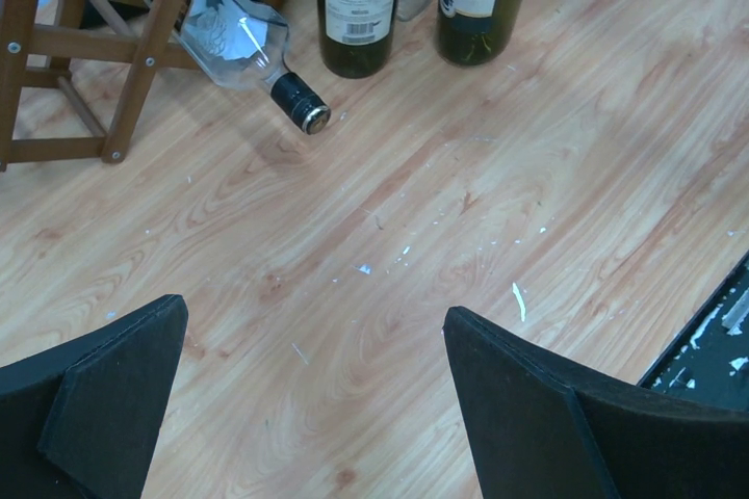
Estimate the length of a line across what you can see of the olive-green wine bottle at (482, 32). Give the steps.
Physical span ≈ 7.0 cm
Endpoints: (436, 32), (511, 32)
Apparent span = 511 - 436 = 75 px
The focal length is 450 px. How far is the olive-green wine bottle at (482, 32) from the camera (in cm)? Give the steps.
Distance = focal length * physical span / apparent span = 450 * 7.0 / 75 = 42.0 cm
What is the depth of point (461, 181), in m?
0.425
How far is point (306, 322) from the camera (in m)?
0.394
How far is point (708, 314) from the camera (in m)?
0.379
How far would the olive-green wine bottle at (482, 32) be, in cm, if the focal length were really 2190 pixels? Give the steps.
Distance = focal length * physical span / apparent span = 2190 * 7.0 / 75 = 204.4 cm
